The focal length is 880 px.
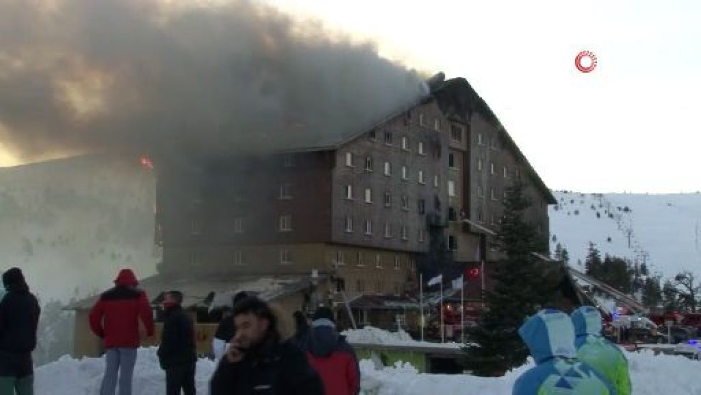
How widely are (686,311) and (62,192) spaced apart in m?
50.9

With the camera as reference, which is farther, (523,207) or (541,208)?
(541,208)

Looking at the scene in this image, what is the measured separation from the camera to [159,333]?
32812mm

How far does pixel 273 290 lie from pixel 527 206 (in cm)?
1870

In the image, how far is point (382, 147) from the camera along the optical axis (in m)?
51.3

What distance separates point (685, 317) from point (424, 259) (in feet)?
51.0

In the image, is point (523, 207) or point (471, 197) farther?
point (471, 197)

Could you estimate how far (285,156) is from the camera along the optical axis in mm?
48750

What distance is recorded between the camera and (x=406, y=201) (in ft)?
174

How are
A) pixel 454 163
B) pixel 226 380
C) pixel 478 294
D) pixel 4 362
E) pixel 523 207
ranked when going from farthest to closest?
pixel 454 163 → pixel 478 294 → pixel 523 207 → pixel 4 362 → pixel 226 380

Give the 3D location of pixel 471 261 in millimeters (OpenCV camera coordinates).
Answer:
(7585, 3989, 55281)

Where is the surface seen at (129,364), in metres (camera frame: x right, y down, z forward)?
(-2.74, 2.07, 10.97)

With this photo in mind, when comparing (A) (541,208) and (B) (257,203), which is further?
(A) (541,208)

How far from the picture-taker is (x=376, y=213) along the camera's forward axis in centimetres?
5056

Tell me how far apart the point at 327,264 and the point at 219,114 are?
31.7 feet

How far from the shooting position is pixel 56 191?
76.1 m

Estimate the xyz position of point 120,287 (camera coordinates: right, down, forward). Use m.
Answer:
(-2.81, 1.09, 10.80)

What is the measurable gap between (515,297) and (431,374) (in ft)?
38.9

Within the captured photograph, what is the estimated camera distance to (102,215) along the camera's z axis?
7581 centimetres

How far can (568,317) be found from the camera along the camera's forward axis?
16.8ft

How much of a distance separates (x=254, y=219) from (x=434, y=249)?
39.1ft

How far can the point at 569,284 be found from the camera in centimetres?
4612

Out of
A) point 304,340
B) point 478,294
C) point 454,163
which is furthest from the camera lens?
point 454,163
